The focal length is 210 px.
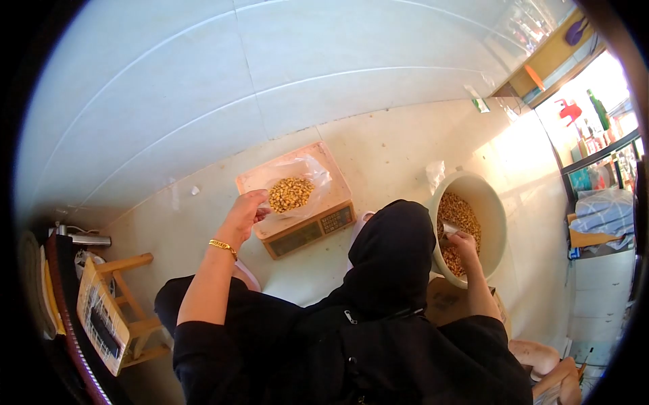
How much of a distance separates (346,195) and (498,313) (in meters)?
0.564

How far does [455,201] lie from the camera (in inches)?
25.37

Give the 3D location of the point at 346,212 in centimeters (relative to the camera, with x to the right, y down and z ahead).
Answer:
(5.2, 1.4, 71.9)

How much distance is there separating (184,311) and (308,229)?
50.4 cm

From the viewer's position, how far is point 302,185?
0.657m

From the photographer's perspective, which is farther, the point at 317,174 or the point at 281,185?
the point at 281,185

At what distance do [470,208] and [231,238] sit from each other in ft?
2.463

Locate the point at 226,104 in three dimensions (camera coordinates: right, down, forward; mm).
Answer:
(-308, -305, 503)

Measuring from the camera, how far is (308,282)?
2.348 ft

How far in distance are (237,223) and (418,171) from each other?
0.795 m

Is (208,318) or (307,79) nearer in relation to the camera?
(208,318)

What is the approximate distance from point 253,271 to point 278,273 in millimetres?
92

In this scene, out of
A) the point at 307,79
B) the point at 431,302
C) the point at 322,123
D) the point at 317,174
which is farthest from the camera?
the point at 322,123

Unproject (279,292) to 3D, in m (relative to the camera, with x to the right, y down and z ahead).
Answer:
(-0.184, 0.301, 0.688)

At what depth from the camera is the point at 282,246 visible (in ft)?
2.250

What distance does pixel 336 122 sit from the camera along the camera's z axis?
33.85 inches

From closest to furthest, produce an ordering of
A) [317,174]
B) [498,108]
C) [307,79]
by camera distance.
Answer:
[317,174]
[307,79]
[498,108]

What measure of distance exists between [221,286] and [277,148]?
2.107 feet

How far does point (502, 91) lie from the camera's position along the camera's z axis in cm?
110.6

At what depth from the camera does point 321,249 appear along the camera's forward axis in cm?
74.5

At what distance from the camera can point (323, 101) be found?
0.731m

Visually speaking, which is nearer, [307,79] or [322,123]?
[307,79]

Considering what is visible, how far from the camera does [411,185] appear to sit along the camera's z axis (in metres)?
0.852
